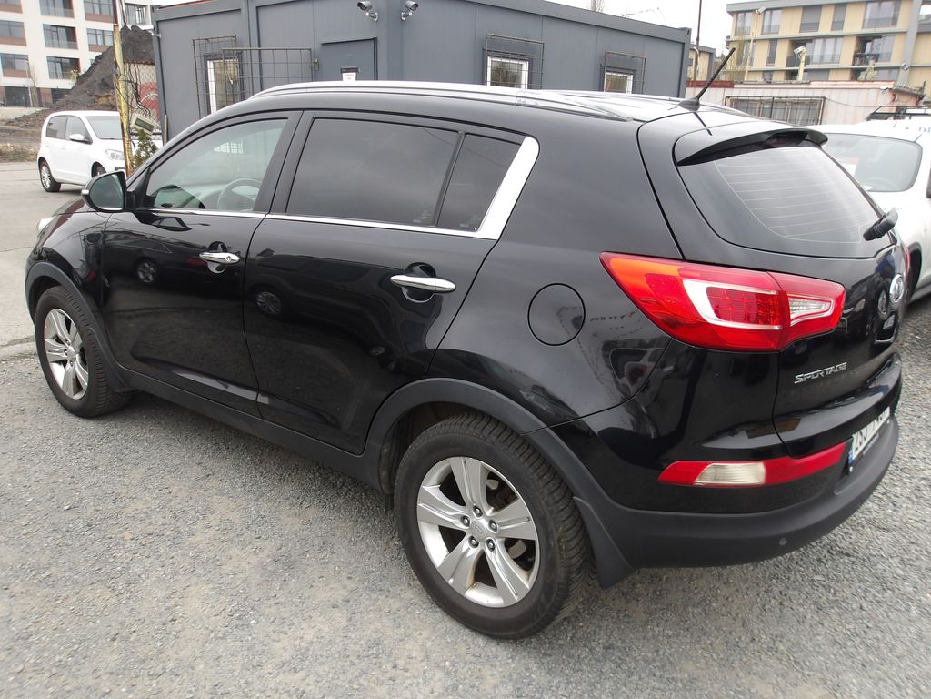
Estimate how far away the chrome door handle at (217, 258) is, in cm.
267.9
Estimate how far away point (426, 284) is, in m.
2.06
